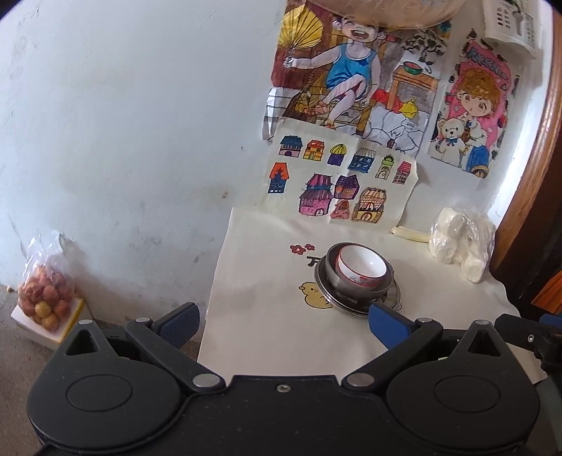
Operator: How far do you reckon the surface at x=339, y=21 is from the surface at x=126, y=228? A rough figure will do.
Robot: approximately 0.73 meters
Operator: Now find how far the surface at x=229, y=425 is from the surface at x=338, y=191. A rough figure will do.
Robot: approximately 0.60 meters
Operator: Work out how far the surface at x=115, y=181 is from the camera's viewpoint. A rough figure will do.
Robot: approximately 0.56 meters
Operator: Please estimate how far the surface at x=391, y=200 lies from the surface at x=115, y=181. A rough figure will do.
Robot: approximately 0.71 meters
Operator: How far does the surface at x=126, y=228 lie from the point of view of this shot? A rough figure will do.
Robot: approximately 0.64 meters
